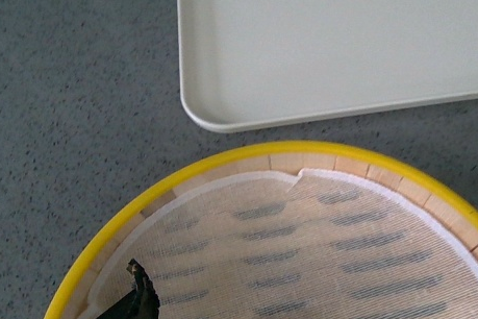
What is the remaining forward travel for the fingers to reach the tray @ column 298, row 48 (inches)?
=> 10.7in
